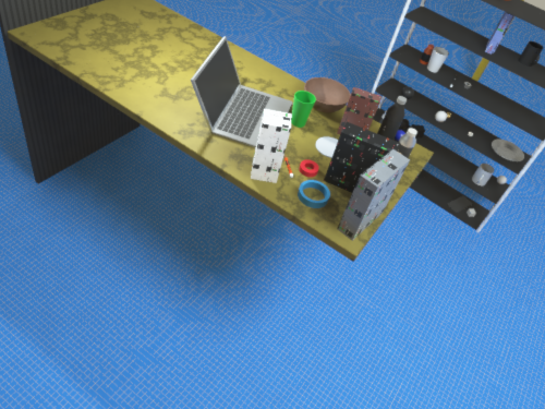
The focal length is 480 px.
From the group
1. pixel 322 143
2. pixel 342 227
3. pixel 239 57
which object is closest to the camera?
pixel 342 227

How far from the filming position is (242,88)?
1751 millimetres

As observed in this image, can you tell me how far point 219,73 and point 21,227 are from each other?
1.173 m

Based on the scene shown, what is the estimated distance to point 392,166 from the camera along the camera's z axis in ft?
4.190

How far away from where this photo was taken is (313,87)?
1.807m

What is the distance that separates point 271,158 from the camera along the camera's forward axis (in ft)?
4.584

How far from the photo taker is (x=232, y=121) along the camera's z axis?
161.1 cm

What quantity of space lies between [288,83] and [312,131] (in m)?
0.289

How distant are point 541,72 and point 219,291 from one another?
1.744 m

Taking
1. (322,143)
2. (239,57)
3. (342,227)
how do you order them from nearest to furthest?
(342,227) < (322,143) < (239,57)

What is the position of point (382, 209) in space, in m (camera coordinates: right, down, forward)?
(0.326, 0.016, 1.433)

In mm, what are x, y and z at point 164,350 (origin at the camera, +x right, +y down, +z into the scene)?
(-412, 555, 1861)

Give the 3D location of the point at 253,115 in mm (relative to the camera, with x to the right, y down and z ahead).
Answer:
(-65, -308, 1657)

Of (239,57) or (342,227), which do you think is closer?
(342,227)

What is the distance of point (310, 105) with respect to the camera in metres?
1.603

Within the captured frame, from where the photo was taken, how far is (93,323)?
1884 mm

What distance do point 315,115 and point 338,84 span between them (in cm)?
16.5

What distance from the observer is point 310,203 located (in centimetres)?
141.4

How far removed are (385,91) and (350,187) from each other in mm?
1320

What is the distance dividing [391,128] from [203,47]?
82.4 centimetres

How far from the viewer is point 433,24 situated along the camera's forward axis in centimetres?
229.4
